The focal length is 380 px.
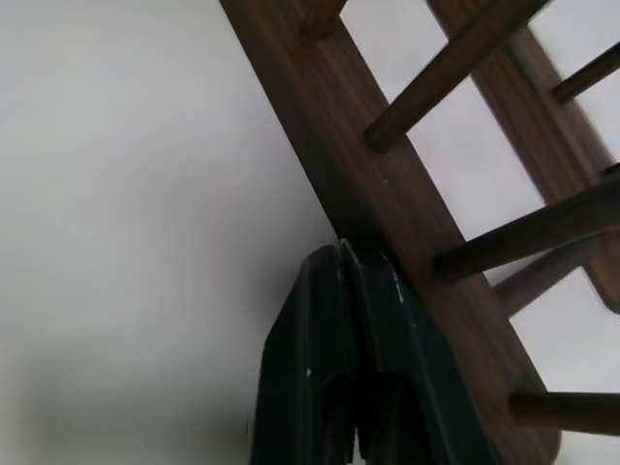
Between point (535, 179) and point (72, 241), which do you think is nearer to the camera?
point (72, 241)

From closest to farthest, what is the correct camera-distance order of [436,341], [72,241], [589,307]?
[436,341] < [72,241] < [589,307]

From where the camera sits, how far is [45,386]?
0.262 ft

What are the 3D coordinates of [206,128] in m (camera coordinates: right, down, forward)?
(-0.027, -0.028, 0.105)

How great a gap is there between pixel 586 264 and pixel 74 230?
6.53 inches

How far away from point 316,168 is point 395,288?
0.045 meters

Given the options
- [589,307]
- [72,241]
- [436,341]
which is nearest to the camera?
[436,341]

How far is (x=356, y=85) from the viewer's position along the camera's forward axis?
103mm

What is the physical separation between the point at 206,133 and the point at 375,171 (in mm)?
47

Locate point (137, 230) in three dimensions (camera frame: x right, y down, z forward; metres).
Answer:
(-0.041, 0.000, 0.092)

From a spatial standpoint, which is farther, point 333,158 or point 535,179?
point 535,179

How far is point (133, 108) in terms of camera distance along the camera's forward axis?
10.0 centimetres

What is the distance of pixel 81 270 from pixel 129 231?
0.014m

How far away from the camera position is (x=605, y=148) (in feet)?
0.488

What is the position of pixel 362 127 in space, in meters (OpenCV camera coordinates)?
(0.015, -0.027, 0.097)

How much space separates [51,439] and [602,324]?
0.177m

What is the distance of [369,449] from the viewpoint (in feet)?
0.206

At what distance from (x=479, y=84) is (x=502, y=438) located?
0.412 ft

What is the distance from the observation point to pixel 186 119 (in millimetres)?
103

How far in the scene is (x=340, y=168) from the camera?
93 mm

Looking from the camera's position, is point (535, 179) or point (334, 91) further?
point (535, 179)

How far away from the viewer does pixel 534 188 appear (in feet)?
0.485

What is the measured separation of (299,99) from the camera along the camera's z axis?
10.0 centimetres
